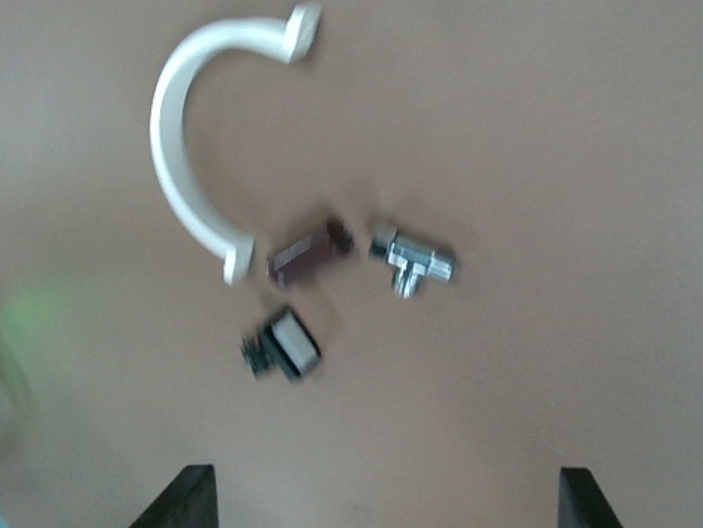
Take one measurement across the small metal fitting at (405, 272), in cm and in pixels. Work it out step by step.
True size ≈ 4.2 cm
Endpoints: (397, 294), (420, 238)
Size in pixels = √((420 − 397)² + (294 − 238)²) = 61 px
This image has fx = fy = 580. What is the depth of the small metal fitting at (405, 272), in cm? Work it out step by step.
Distance from the camera = focal length × true size / size in pixels = 580 × 4.2 / 61 = 39.9 cm
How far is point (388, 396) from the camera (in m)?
0.47
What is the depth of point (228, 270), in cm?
42.9
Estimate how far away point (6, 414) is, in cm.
62.4
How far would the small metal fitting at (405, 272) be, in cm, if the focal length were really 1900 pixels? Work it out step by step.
Distance from the camera = focal length × true size / size in pixels = 1900 × 4.2 / 61 = 130.8 cm
